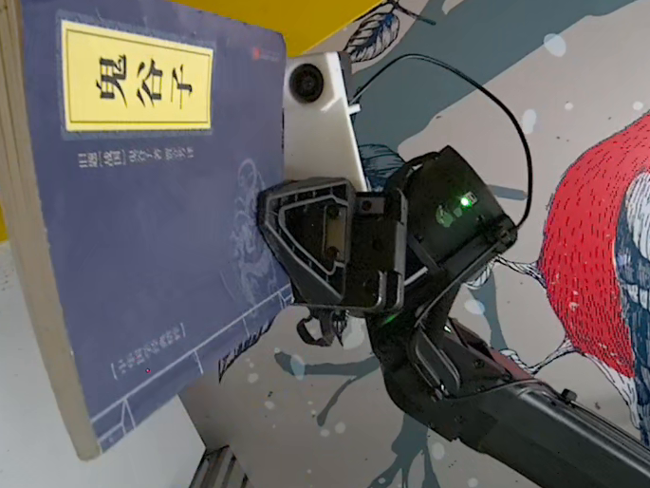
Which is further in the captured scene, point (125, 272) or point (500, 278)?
point (500, 278)

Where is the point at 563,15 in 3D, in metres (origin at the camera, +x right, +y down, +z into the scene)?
(0.233, -0.222, 0.742)

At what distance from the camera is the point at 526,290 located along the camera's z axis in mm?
796

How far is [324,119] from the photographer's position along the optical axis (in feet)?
1.258

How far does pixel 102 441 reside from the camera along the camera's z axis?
182 mm

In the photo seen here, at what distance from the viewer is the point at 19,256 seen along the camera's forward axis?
163mm

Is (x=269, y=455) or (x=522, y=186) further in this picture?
(x=269, y=455)

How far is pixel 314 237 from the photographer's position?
14.23 inches

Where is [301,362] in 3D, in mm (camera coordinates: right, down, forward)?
(-36, 136, 823)

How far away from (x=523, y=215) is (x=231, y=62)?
1.842 ft

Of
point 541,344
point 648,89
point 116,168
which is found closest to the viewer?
point 116,168

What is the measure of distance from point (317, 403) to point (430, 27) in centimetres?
43.5

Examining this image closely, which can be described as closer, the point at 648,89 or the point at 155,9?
the point at 155,9

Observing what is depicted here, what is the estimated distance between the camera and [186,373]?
0.233 metres

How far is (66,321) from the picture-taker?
0.169m

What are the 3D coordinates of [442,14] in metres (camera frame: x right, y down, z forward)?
(0.119, -0.234, 0.746)

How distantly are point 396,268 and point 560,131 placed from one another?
45.3 centimetres

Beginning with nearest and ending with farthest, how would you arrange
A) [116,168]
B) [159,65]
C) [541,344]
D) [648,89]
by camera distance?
1. [116,168]
2. [159,65]
3. [648,89]
4. [541,344]

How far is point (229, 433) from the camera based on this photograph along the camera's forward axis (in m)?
0.847

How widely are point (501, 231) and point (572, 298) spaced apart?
388 millimetres

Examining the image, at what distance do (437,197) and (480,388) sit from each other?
119 millimetres

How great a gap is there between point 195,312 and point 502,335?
0.616 meters

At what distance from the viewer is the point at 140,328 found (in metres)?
0.205
